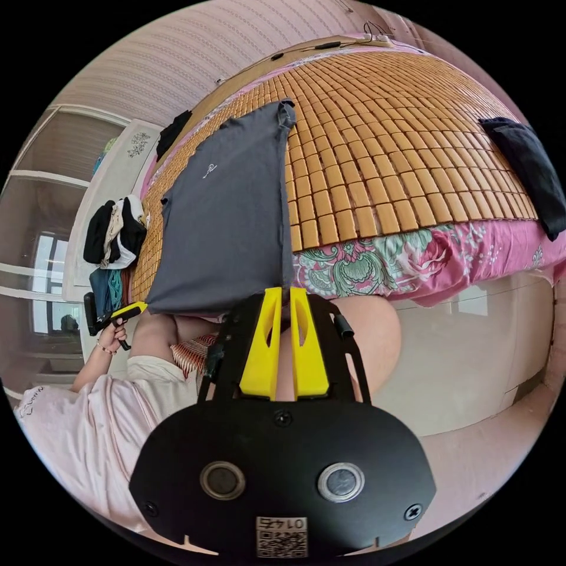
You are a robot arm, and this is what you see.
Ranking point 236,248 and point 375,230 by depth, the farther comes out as point 236,248.
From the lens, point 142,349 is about 14.3 in away.
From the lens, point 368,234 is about 6.8 in away.
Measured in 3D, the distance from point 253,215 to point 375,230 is 7.4 in.
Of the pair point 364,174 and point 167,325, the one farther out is point 167,325.
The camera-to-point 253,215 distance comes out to 10.1 in.
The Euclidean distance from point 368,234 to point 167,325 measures 26.3 in.
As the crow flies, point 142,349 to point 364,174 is 25.7 in.
